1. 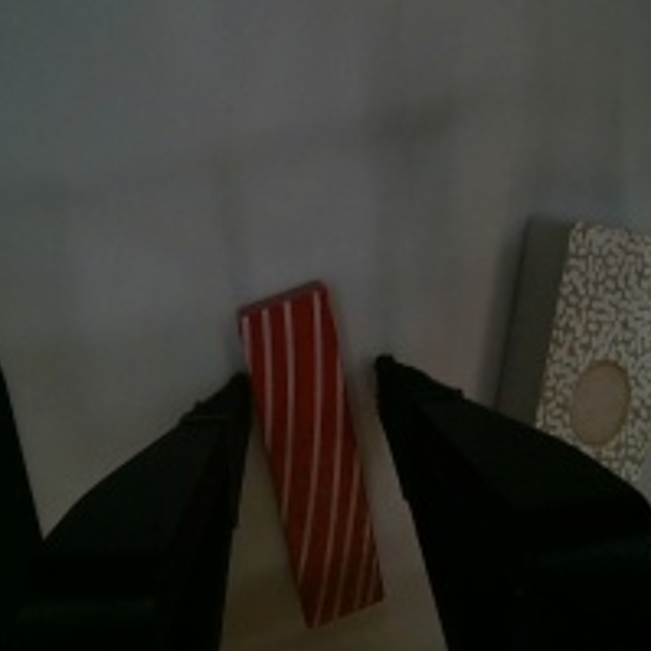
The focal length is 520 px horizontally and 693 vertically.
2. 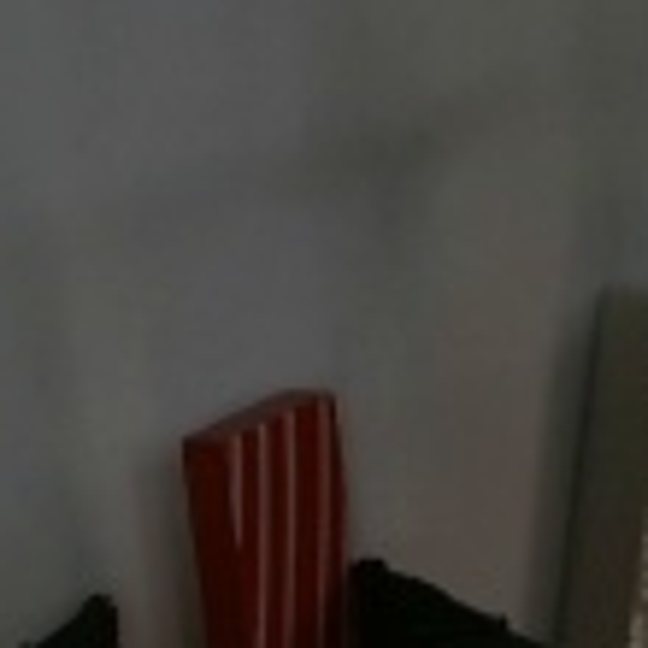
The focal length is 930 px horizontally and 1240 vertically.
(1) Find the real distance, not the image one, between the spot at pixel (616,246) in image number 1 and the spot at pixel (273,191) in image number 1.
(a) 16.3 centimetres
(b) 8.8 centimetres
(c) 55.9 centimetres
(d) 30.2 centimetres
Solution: (b) 8.8 centimetres
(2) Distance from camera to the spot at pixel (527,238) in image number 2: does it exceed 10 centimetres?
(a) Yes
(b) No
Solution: (a) Yes
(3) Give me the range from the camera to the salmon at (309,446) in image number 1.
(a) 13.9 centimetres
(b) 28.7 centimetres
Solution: (a) 13.9 centimetres
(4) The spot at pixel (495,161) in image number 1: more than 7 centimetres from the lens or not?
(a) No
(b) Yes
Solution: (b) Yes
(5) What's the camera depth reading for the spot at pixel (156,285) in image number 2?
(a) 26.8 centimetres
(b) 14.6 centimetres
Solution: (b) 14.6 centimetres
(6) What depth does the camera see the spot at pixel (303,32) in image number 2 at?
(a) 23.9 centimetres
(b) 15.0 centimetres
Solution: (b) 15.0 centimetres
